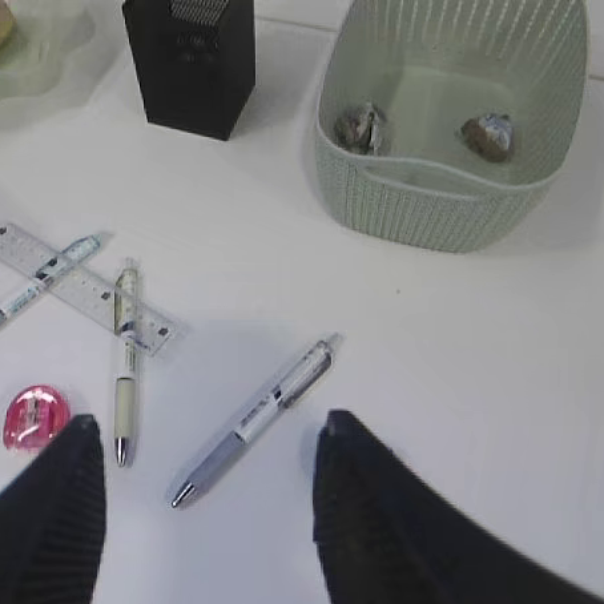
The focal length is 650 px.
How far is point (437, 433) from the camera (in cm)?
39.2
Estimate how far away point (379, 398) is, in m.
0.405
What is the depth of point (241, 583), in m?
0.360
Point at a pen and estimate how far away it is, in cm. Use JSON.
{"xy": [269, 405], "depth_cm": 39.9}
